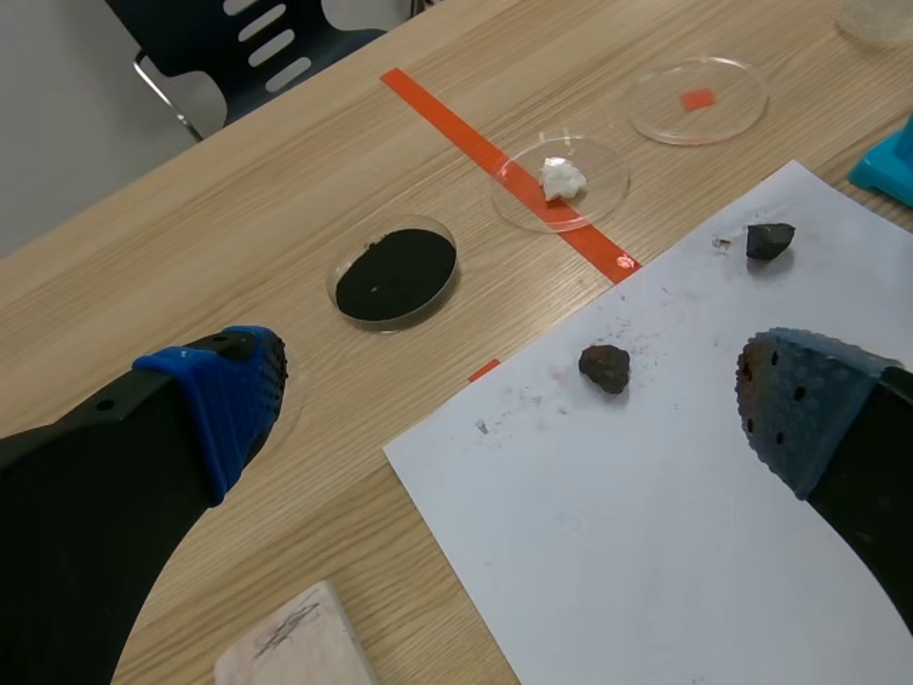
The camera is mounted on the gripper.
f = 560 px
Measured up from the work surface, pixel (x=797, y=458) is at seven inches.
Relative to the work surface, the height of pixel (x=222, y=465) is seven inches.
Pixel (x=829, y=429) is seven inches above the work surface.
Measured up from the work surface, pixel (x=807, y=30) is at zero inches.
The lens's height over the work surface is eleven inches.
